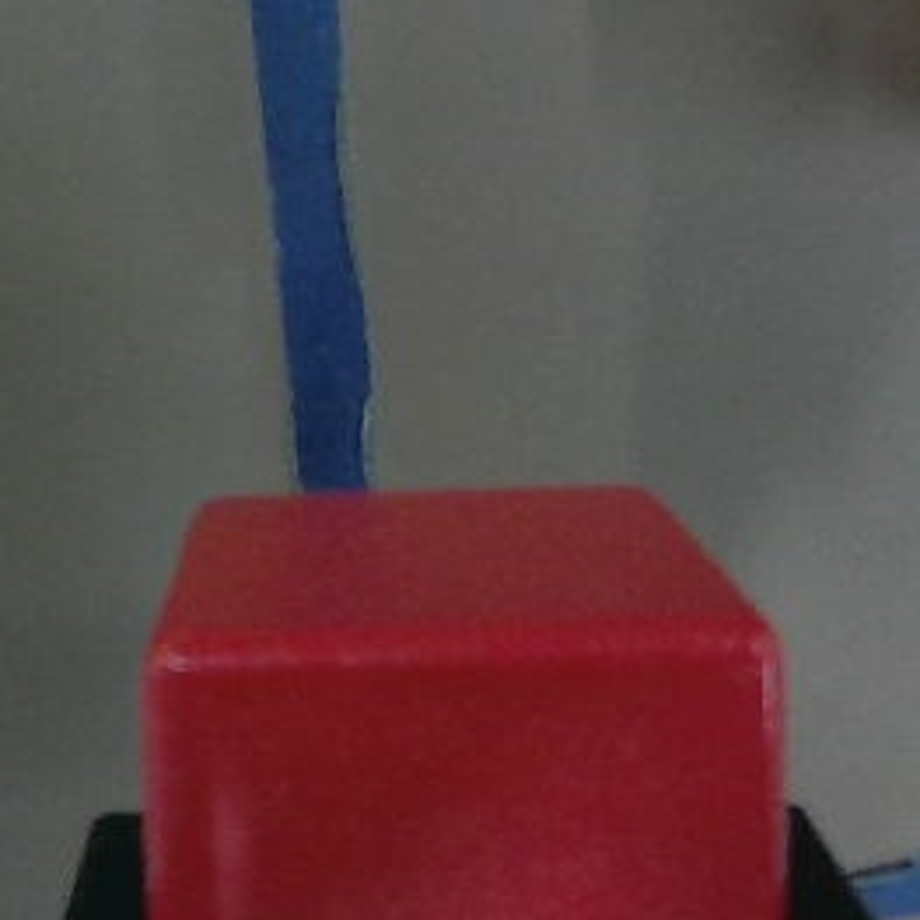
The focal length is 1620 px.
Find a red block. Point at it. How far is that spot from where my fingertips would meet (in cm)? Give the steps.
Where the fingertips would meet: pixel (443, 896), depth ≈ 16.0 cm
Red block: pixel (466, 729), depth ≈ 12.3 cm
Forward = object depth - fingertip depth = 12.3 - 16.0 = -3.7 cm
Right of the fingertips ≈ -0.1 cm
Down from the fingertips ≈ -2.6 cm
Total distance = sqrt(forward^2 + right^2 + down^2) = sqrt((-3.7)^2 + (-0.1)^2 + (-2.6)^2) = 4.5 cm
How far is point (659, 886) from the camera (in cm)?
12.5
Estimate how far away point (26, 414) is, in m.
0.194
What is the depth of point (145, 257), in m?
0.190
